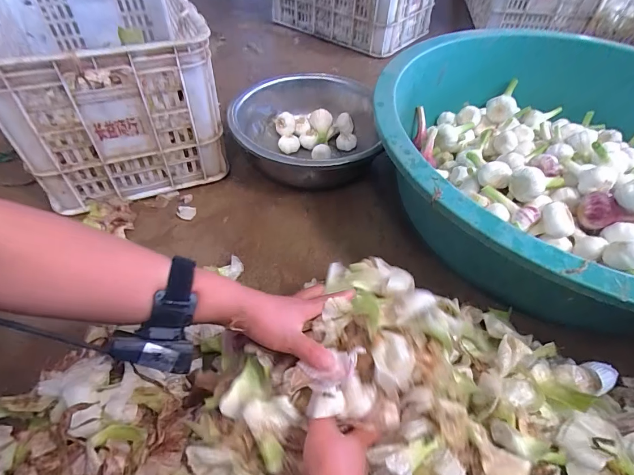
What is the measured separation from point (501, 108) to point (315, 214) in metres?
0.47

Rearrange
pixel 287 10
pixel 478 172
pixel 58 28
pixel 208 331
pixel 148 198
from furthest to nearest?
pixel 287 10 → pixel 58 28 → pixel 148 198 → pixel 478 172 → pixel 208 331

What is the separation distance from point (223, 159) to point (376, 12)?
0.67 meters

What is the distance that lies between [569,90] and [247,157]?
2.555 ft

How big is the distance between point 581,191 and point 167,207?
73.6cm

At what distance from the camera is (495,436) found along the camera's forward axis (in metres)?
0.37

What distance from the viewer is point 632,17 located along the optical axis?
108.4cm

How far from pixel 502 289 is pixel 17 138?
31.87 inches

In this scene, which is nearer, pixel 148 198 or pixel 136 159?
pixel 136 159

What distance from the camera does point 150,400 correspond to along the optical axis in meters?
0.45

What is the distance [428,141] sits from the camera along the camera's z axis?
0.75 m

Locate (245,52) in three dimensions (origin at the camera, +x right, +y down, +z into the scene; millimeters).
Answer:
(-265, -686, 1338)

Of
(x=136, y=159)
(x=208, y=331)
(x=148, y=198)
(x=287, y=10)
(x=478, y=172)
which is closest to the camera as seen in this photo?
(x=208, y=331)

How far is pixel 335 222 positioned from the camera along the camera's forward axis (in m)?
0.73

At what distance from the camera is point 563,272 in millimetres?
398

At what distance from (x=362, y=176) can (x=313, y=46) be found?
0.70 metres

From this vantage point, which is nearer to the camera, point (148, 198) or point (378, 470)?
point (378, 470)

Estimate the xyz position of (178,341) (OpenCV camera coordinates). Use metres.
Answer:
(-0.132, 0.099, 0.344)

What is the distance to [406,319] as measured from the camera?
395 millimetres

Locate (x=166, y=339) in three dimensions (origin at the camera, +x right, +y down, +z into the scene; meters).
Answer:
(-0.140, 0.095, 0.337)

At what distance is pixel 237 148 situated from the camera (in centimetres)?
82.1

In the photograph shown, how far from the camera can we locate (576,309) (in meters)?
0.50

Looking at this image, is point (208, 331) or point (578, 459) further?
point (208, 331)
